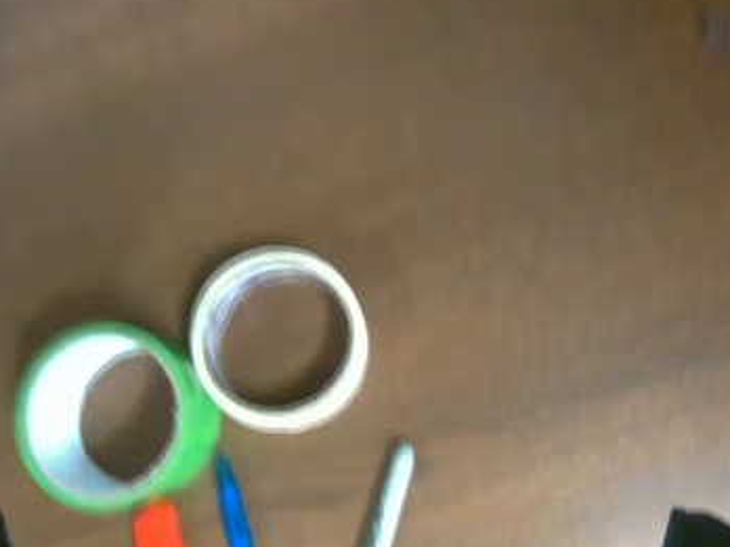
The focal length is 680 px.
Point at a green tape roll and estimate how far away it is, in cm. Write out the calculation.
Pixel: (101, 344)
Edge pixels: (23, 460), (194, 375)
Apparent span = √((194 − 23)² + (460 − 375)²) = 191 px
Actual span ≈ 9.2 cm
Distance from the camera = focal length × actual span / apparent span = 680 × 9.2 / 191 = 32.8 cm
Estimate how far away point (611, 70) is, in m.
0.382
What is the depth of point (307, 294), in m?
0.378
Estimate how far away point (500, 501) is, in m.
0.348
